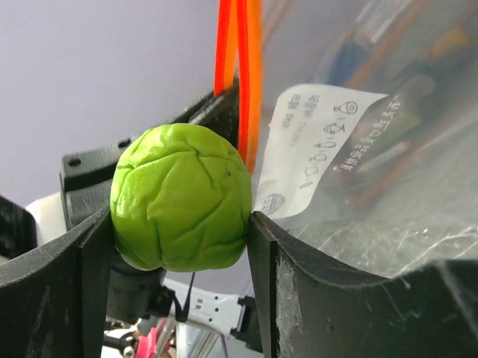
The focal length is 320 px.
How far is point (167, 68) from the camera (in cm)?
66.6
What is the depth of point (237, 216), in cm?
13.0
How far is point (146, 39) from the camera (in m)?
0.648
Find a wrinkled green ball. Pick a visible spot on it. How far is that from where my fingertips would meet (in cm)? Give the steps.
Where the fingertips would meet: at (183, 218), depth ≈ 14.9 cm
Wrinkled green ball: at (181, 179), depth ≈ 12.5 cm
Ahead = object depth - fingertip depth = 12.5 - 14.9 = -2.4 cm
Right of the fingertips ≈ 0.0 cm
Down from the fingertips ≈ -1.8 cm
Distance = √(ahead² + right² + down²) = √((-2.4)² + 0.0² + (-1.8)²) = 3.0 cm
